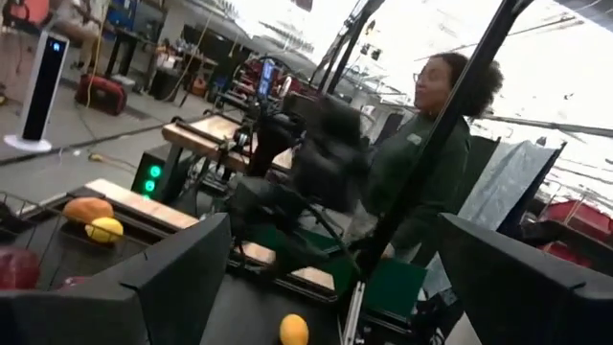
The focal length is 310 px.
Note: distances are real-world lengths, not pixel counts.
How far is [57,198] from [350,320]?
29.41 inches

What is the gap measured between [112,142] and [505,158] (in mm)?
3903

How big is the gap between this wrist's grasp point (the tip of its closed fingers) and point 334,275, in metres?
0.859

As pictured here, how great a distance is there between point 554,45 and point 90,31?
5605 mm

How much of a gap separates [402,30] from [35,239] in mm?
4780

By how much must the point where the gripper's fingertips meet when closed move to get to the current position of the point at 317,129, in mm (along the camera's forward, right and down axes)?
(301, 2, -79)

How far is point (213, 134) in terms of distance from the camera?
76.48 inches

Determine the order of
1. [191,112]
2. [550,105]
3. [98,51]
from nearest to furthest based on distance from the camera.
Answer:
[550,105] → [98,51] → [191,112]

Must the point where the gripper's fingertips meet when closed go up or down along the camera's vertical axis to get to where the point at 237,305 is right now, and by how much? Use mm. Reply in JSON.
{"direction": "down", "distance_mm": 266}

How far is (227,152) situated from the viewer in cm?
174.9

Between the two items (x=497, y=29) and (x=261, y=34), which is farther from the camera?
(x=261, y=34)

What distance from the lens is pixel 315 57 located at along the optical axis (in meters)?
4.849

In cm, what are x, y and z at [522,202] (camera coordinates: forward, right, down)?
(222.5, 154.9, 19.9)

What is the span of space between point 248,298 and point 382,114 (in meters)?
4.627

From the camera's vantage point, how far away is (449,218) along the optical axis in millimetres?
99

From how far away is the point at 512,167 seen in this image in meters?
2.598

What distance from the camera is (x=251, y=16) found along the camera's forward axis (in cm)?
472.5

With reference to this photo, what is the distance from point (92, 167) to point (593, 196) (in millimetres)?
4866

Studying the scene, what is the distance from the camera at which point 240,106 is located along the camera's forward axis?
308.8 cm

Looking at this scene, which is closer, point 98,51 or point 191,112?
point 98,51

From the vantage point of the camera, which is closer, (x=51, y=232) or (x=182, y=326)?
(x=182, y=326)

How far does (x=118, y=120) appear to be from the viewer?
3927 millimetres

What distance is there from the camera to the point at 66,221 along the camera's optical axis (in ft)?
2.228

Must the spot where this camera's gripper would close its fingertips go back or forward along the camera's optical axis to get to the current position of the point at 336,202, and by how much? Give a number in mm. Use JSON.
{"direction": "forward", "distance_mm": 252}

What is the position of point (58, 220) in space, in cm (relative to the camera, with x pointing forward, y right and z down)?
(67.2, -54.6, 10.0)

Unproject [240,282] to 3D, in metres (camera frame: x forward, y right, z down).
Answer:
(0.758, -0.165, 0.262)

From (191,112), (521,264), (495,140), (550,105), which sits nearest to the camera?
(521,264)
